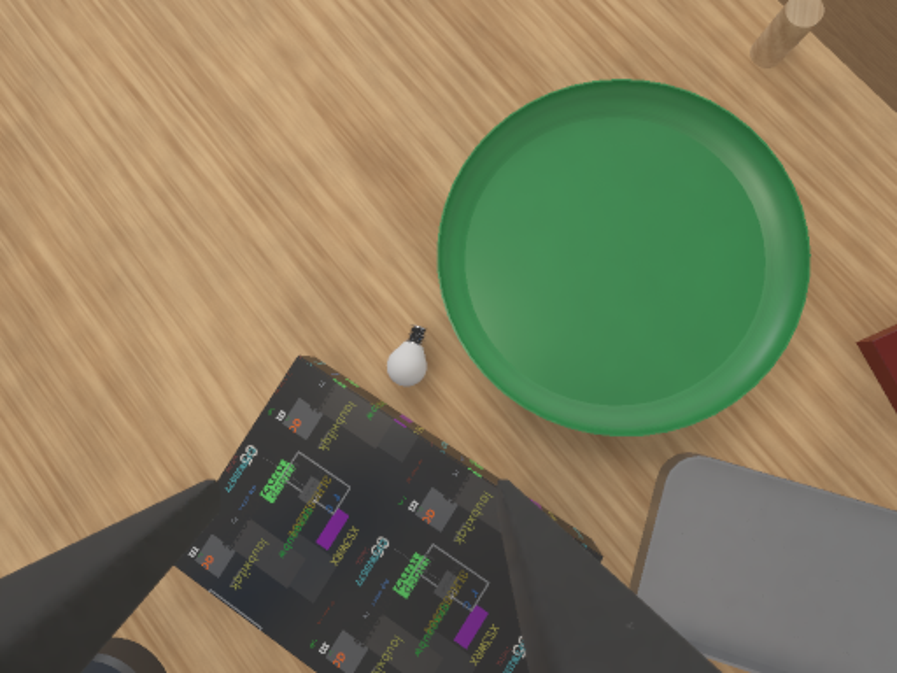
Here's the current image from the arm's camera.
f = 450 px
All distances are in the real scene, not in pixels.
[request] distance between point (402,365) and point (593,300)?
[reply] Approximately 13.2 centimetres
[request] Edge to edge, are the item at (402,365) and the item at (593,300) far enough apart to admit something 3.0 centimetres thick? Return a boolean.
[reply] False
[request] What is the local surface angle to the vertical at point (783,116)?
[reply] Approximately 90°
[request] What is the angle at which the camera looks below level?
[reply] Approximately 84°
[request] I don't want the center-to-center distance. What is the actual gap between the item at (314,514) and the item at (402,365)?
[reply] Approximately 1.7 centimetres
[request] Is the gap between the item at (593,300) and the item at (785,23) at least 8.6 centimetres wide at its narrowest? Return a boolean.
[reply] False
